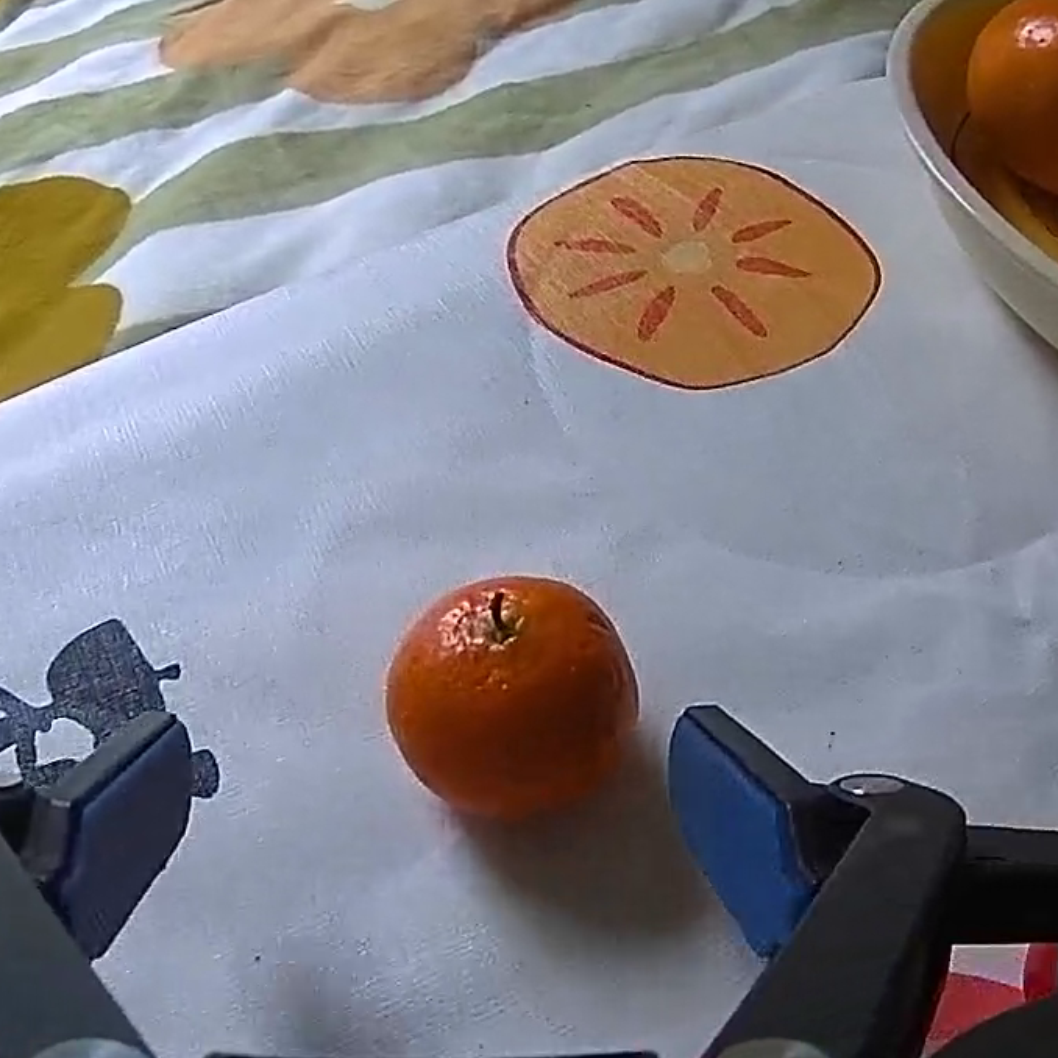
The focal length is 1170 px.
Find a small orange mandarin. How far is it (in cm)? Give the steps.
Location: (509, 696)
Edges: (392, 735), (629, 661)
Size in the image = √((629 - 392)² + (735 - 661)²) = 248 px
Real size ≈ 3.6 cm
Depth = focal length × real size / size in the image = 1170 × 3.6 / 248 = 17.0 cm
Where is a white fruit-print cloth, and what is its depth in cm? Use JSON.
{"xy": [763, 514], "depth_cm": 20.9}
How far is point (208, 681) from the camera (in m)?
0.20
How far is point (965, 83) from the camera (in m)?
0.26
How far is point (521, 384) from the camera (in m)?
0.24
